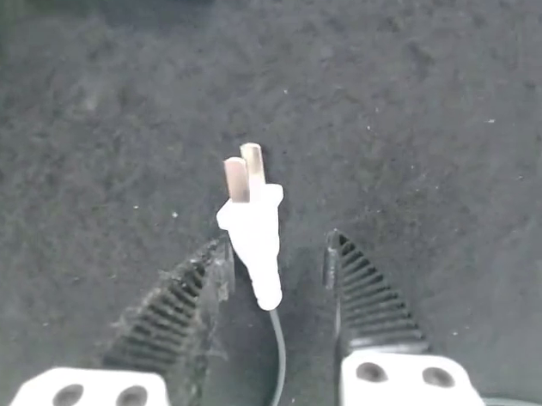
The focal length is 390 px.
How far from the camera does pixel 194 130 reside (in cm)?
11.7

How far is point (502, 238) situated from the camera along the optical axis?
0.154 m

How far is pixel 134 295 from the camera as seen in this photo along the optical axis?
0.417ft

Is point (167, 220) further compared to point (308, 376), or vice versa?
point (308, 376)

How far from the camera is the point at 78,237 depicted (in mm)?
118

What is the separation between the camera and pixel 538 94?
0.140 meters

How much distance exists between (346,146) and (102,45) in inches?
3.08

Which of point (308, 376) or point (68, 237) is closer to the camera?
point (68, 237)

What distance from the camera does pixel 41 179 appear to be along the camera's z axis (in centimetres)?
11.1

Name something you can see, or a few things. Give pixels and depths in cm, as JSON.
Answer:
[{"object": "white two-prong plug", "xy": [253, 226], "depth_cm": 11.6}]

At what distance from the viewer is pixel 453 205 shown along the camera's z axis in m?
0.145

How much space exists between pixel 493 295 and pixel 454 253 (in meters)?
0.029

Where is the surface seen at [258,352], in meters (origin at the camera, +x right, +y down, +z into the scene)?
(-0.005, 0.055, 0.144)

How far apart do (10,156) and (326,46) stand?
9.6 cm

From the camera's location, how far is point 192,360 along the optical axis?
8.8 centimetres

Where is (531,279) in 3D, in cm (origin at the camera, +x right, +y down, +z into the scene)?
(10.8, 3.2, 16.4)

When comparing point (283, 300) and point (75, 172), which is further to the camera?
point (283, 300)

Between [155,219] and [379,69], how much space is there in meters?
0.085
